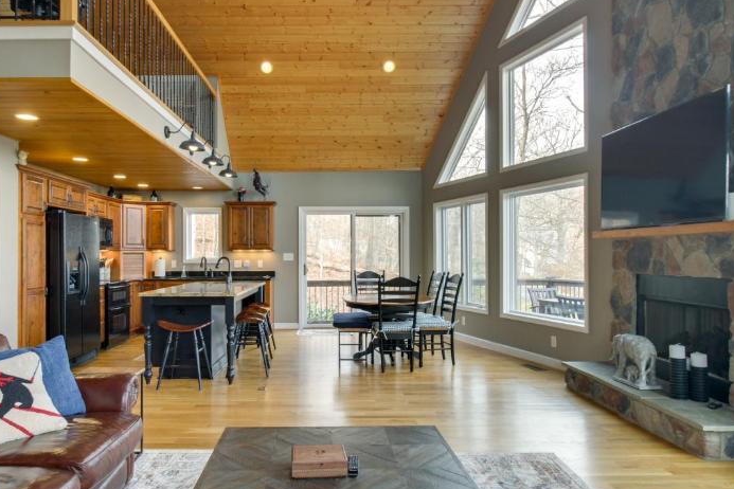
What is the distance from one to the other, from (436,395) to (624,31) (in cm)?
363

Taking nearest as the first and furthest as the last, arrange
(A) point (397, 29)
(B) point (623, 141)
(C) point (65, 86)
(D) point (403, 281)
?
1. (C) point (65, 86)
2. (B) point (623, 141)
3. (D) point (403, 281)
4. (A) point (397, 29)

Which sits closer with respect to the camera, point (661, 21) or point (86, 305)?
point (661, 21)

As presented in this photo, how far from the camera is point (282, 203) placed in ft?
27.5

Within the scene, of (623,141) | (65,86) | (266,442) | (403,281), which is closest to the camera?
(266,442)

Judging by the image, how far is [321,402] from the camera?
4.19 meters

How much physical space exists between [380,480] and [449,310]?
4.38 meters

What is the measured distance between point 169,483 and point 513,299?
15.3ft

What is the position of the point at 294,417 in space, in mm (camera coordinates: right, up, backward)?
(-563, -1328, -3798)

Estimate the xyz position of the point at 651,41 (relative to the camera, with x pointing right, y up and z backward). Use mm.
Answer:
(2320, 1667, -4354)

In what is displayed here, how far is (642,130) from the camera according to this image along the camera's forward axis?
13.8ft

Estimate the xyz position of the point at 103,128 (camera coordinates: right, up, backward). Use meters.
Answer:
(-2.23, 0.98, -4.04)

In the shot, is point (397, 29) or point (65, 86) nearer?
point (65, 86)

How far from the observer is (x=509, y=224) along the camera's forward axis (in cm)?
634

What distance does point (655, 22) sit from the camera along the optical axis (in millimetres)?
4320

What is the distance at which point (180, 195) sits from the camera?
26.8ft

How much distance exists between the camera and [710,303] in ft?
12.8

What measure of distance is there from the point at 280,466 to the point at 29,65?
281 cm

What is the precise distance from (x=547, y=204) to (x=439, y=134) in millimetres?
2530

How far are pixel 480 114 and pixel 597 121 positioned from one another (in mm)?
2172

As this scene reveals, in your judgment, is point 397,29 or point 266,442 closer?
point 266,442

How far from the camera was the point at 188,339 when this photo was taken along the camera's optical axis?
4.97m

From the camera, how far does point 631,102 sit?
4.59 meters
